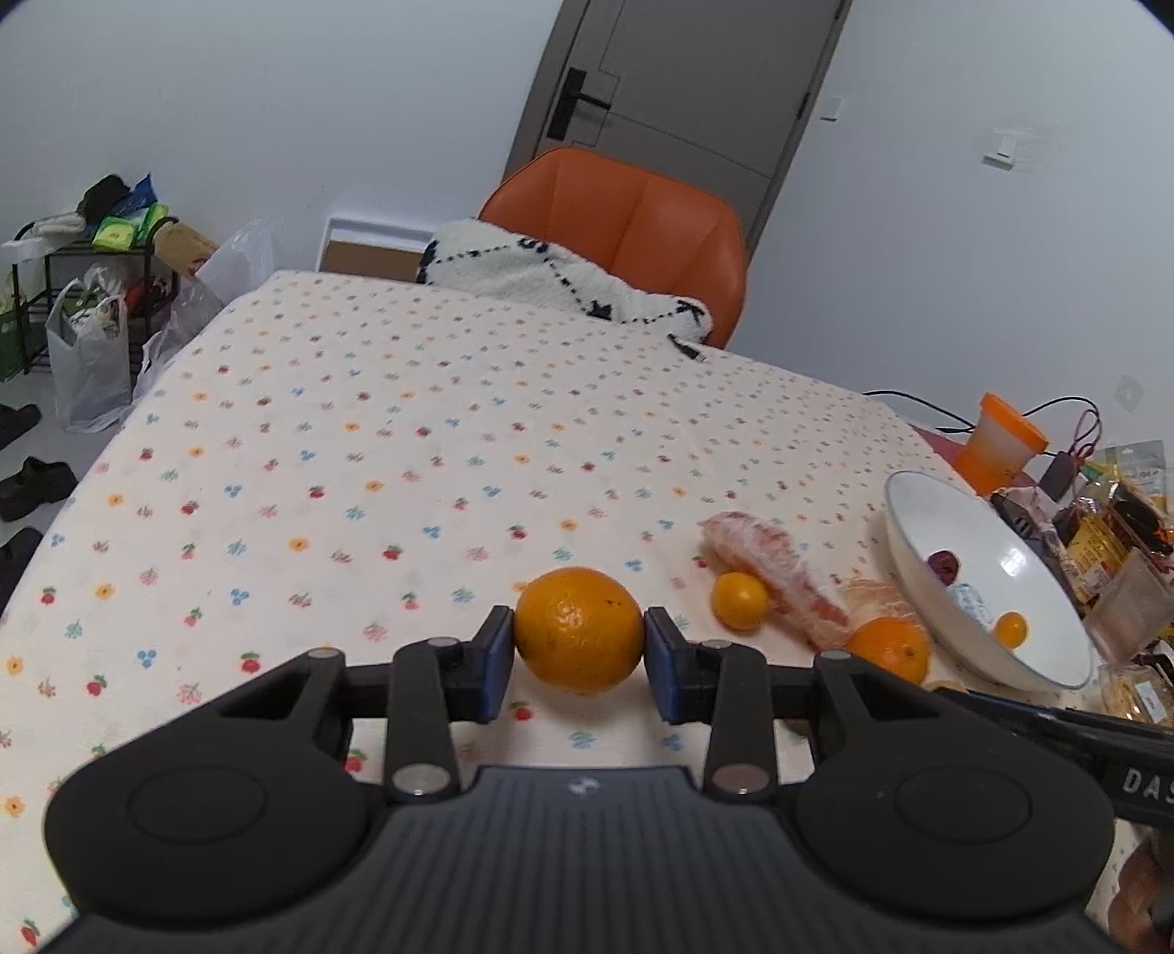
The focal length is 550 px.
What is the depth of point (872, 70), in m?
1.11
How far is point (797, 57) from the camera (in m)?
1.27
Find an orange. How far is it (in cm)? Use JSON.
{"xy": [578, 630], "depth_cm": 13.8}
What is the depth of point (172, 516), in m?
0.17
